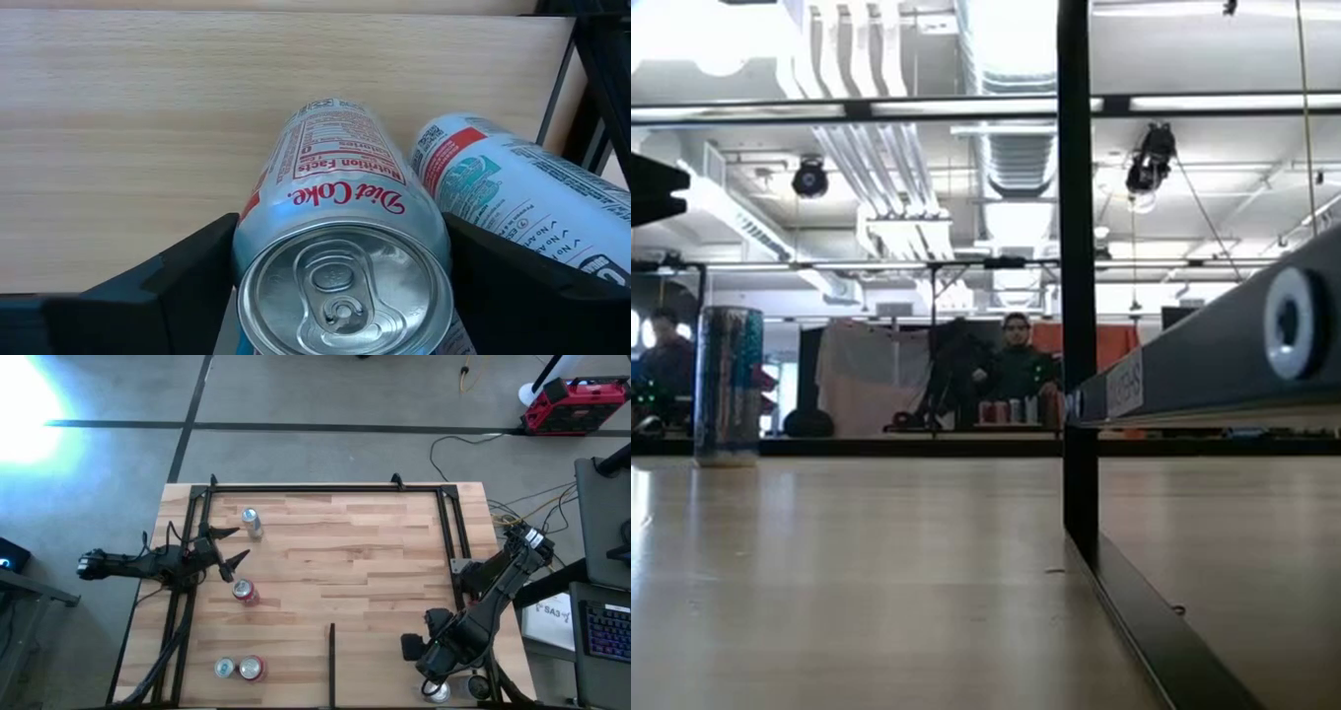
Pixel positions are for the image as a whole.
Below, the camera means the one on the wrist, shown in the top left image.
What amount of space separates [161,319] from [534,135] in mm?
238

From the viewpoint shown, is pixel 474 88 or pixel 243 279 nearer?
pixel 243 279

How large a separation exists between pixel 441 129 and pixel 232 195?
137 millimetres

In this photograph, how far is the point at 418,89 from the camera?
0.631ft

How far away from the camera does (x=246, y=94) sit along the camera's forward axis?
0.619ft

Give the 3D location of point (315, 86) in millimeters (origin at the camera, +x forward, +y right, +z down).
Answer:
(189, 2, -53)

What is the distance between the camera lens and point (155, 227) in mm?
224

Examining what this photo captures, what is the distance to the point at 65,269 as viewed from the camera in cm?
23.7

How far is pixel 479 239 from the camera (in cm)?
8.2

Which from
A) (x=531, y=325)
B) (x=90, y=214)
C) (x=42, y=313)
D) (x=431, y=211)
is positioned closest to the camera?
(x=42, y=313)

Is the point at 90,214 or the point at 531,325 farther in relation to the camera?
the point at 90,214

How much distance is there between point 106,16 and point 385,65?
154 mm

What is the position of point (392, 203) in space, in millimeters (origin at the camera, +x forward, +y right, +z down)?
(79, 20, 6)

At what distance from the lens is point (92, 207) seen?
0.216 meters

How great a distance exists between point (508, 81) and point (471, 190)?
97 mm

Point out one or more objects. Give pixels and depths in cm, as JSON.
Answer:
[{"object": "silver Diet Coke can", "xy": [339, 246], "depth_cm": 7.7}]

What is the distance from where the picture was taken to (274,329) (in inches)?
3.27

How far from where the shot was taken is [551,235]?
0.337ft
